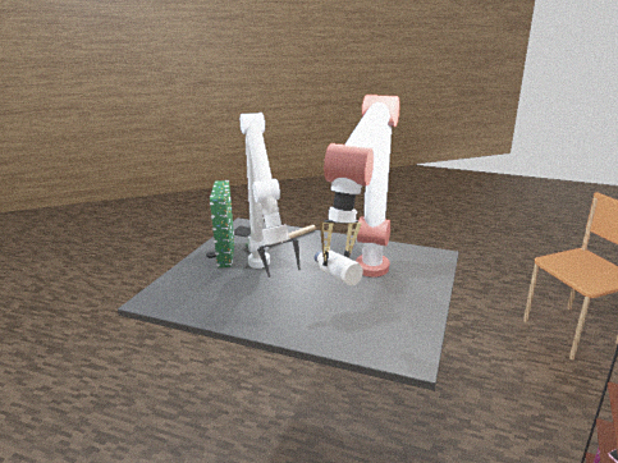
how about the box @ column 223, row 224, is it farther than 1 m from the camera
Yes
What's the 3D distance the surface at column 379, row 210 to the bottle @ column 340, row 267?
0.5 m
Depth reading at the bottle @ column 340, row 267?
1.2 m
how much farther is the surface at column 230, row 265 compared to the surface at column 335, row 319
0.3 m
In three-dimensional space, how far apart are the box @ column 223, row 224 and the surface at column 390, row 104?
0.8 m
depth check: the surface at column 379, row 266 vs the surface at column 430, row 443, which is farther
The surface at column 430, row 443
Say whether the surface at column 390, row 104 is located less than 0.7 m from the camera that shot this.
No
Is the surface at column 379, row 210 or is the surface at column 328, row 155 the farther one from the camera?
The surface at column 379, row 210
